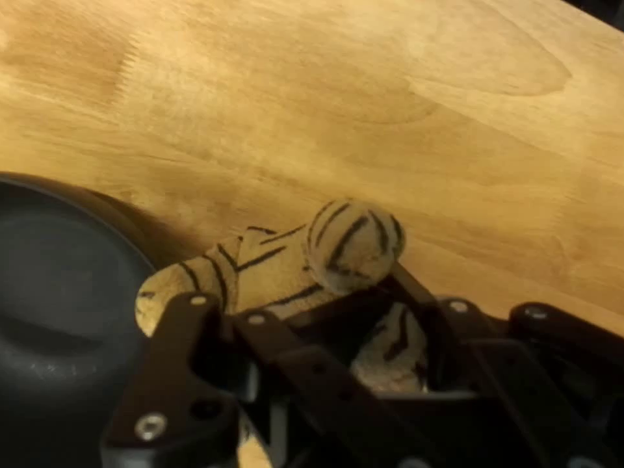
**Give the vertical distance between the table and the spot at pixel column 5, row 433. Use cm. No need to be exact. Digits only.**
5

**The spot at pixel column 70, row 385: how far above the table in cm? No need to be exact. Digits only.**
2

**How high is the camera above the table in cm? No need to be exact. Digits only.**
27

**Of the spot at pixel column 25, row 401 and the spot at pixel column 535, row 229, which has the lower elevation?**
spot at pixel column 535, row 229

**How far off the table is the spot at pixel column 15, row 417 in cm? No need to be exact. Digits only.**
4

